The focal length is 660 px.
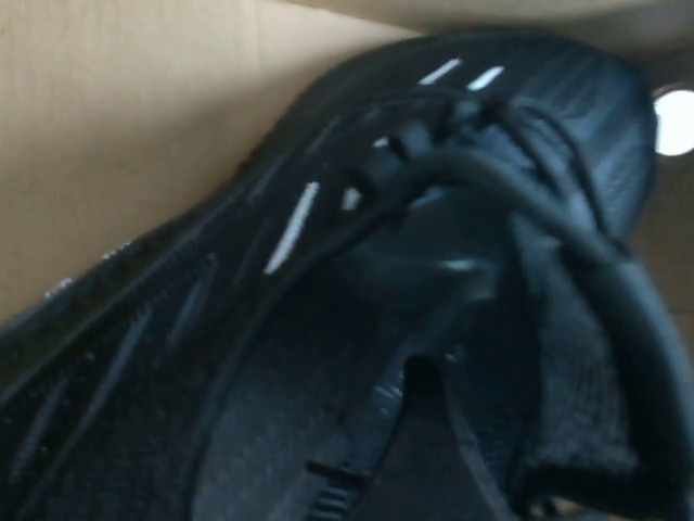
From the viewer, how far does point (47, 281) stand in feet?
0.535

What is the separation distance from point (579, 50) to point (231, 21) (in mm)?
109

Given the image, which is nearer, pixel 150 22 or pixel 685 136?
pixel 150 22

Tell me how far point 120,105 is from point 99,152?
0.014 meters

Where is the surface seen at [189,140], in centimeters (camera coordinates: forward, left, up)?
(18.7, 4.4, 3.8)

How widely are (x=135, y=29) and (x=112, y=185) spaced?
4.4cm

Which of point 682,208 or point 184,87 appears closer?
point 184,87

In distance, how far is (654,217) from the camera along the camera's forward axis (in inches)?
10.53

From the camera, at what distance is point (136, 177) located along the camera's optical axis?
7.00 inches

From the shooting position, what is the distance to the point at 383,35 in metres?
0.227

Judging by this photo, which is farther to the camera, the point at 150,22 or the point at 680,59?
the point at 680,59

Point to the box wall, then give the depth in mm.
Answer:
[130,119], 178 mm

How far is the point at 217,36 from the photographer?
0.638ft

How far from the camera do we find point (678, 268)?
261mm

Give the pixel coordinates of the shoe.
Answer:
(358, 250)

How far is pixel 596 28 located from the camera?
0.238 meters

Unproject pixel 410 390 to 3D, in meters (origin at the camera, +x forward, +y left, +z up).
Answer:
(0.097, -0.010, -0.017)

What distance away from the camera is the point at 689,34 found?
24.4cm
